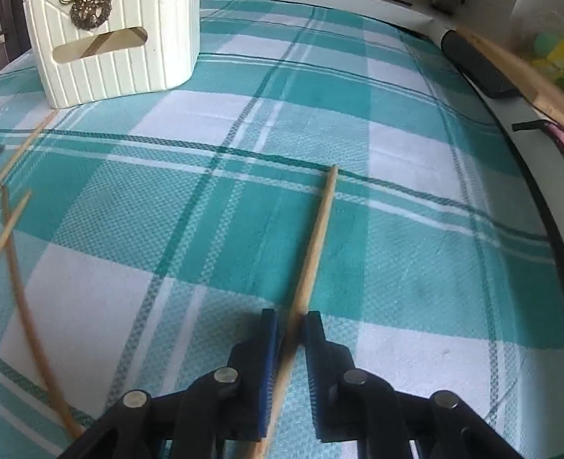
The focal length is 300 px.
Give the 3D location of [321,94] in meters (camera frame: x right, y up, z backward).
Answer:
(0.035, 0.124, -0.251)

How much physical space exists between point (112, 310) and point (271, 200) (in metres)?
0.103

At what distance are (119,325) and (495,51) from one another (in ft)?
1.604

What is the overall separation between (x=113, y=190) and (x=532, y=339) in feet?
0.918

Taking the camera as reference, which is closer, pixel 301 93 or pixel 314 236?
pixel 314 236

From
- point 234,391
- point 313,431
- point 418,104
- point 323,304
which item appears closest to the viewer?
point 234,391

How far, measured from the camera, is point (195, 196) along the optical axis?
165 mm

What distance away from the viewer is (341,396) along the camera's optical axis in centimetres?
6.9

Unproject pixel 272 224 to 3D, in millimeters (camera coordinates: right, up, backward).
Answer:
(-5, 3, -158)

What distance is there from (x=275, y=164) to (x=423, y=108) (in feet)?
0.622

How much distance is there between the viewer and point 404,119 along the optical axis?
0.243m

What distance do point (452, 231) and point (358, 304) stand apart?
89mm

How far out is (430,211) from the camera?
0.177 metres

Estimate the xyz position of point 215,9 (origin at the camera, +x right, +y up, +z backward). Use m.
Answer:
(-0.130, 0.424, -0.446)

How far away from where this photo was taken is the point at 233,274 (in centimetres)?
13.9

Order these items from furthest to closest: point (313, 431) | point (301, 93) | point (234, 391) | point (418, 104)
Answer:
point (418, 104) > point (301, 93) > point (313, 431) > point (234, 391)

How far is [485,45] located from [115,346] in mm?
521

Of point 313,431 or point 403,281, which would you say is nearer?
point 313,431

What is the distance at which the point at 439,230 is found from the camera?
0.169 metres

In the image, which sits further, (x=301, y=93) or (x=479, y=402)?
(x=301, y=93)

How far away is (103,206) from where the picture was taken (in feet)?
0.506

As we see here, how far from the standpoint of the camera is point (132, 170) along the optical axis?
0.569 ft

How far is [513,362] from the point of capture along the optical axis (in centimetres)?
11.8
